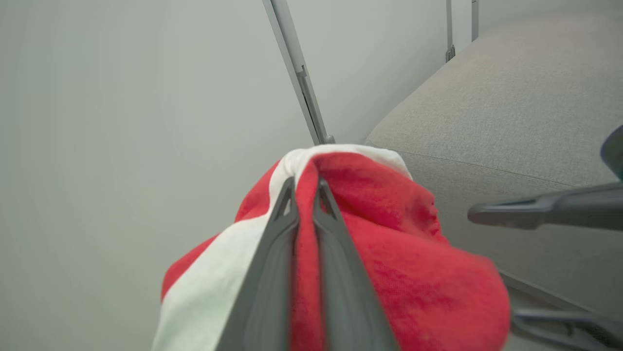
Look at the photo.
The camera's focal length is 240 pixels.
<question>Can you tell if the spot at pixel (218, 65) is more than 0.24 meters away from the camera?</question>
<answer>yes</answer>
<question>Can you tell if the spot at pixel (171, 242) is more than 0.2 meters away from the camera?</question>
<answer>yes</answer>
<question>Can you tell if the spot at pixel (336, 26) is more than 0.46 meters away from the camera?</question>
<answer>yes</answer>
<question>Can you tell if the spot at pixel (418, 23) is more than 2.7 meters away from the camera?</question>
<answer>no</answer>
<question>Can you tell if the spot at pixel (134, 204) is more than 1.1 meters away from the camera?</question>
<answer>no</answer>
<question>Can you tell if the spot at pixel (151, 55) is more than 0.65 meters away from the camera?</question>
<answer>no</answer>
